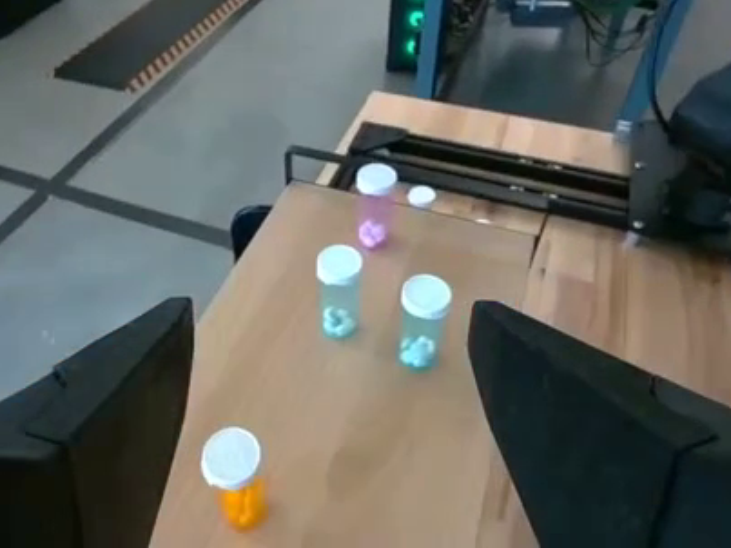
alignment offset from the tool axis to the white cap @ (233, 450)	Left: 4cm, down: 13cm.
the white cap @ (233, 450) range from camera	26cm.
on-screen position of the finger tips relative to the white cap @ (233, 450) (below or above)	Above.
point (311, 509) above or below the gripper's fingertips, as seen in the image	Below.
